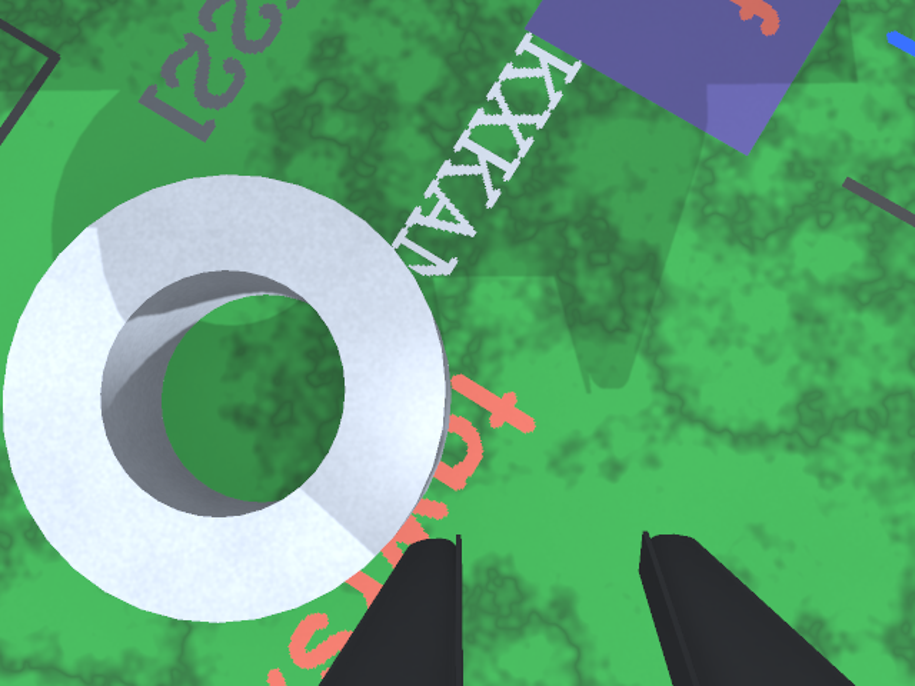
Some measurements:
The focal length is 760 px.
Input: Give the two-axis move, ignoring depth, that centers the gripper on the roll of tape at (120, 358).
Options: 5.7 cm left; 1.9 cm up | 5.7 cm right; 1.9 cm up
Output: 5.7 cm left; 1.9 cm up
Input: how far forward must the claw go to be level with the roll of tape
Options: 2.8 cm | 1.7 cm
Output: 1.7 cm
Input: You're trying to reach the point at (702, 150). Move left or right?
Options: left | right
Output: right
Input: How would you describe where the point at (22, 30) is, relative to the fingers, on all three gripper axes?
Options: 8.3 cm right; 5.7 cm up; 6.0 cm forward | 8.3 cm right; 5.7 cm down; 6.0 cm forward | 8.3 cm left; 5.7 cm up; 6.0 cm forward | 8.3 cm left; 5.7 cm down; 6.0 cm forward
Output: 8.3 cm left; 5.7 cm up; 6.0 cm forward
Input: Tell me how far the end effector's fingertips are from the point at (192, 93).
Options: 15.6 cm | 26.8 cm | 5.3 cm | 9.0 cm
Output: 9.0 cm
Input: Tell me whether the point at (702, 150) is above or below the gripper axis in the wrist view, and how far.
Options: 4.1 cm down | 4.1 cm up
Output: 4.1 cm up
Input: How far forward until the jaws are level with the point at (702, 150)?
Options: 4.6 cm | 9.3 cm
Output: 4.6 cm
